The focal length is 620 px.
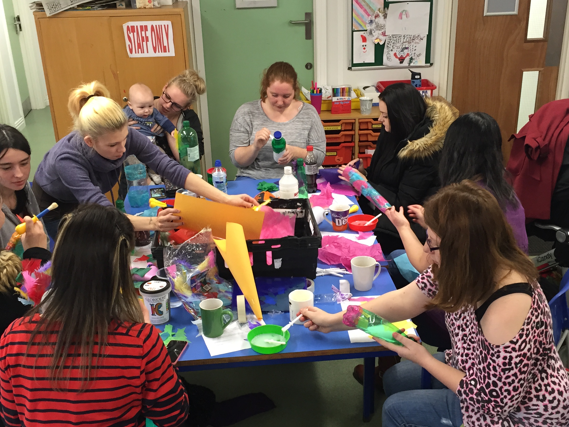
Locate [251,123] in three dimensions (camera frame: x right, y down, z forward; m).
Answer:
(-0.20, -0.55, 3.82)

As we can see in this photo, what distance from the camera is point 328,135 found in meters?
5.12

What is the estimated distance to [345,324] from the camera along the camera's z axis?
80.7 inches

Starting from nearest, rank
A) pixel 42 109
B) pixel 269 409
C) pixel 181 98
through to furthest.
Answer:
1. pixel 269 409
2. pixel 181 98
3. pixel 42 109

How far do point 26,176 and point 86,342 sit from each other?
1.58 metres

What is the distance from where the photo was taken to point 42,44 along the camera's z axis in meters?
4.66

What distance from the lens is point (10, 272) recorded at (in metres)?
1.90

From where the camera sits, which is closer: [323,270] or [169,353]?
[169,353]

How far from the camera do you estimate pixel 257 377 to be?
9.95ft

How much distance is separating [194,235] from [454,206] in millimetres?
1219

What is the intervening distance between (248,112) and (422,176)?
117 centimetres

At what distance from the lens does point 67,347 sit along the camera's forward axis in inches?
58.3

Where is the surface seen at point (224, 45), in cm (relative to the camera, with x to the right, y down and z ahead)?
(-50, -142, 531)

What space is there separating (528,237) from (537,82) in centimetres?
208

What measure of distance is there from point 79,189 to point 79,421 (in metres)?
1.54

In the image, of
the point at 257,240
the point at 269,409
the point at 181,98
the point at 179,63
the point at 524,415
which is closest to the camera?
the point at 524,415

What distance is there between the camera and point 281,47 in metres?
5.33

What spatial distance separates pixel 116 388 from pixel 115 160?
1653mm

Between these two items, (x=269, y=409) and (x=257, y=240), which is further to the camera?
(x=269, y=409)

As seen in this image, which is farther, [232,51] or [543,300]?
[232,51]

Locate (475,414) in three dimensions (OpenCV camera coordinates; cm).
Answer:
(57, 60, 181)

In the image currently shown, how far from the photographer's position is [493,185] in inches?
108

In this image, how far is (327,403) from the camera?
284 cm
